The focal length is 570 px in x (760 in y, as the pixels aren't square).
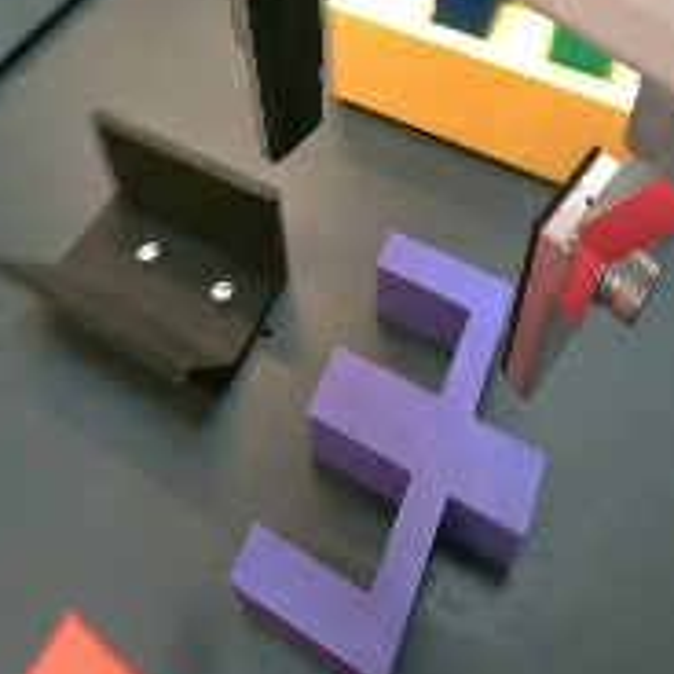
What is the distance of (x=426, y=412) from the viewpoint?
252 millimetres

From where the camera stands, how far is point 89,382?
0.996 ft

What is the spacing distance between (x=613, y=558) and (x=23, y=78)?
1.471 ft

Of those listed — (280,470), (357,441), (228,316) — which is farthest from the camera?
(228,316)

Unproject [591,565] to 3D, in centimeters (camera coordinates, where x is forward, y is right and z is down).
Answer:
(24.7, 11.4, 7.7)

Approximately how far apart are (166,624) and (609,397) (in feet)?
0.744

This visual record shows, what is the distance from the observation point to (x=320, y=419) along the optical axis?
253 millimetres

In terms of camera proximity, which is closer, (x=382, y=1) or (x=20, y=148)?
(x=382, y=1)

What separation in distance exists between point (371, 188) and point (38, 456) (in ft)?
0.710

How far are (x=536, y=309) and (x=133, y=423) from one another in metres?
0.230

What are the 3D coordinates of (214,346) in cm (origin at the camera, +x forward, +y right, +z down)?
(30.2, -6.4, 0.4)

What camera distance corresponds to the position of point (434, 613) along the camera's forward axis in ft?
0.793

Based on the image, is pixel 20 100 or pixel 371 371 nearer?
pixel 371 371

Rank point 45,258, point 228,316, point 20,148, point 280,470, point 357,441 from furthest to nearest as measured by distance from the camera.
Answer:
point 20,148 → point 45,258 → point 228,316 → point 280,470 → point 357,441

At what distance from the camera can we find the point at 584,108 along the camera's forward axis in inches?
12.39

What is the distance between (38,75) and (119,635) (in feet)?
1.068

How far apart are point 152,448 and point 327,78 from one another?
0.237 meters

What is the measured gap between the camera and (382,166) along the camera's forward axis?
36.9 cm

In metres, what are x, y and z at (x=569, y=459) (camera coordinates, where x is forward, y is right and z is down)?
(0.270, 0.113, 0.045)

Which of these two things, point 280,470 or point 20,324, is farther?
point 20,324

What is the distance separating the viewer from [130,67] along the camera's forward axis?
16.85 inches

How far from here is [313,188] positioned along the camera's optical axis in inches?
14.26

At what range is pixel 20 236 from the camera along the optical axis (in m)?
0.355
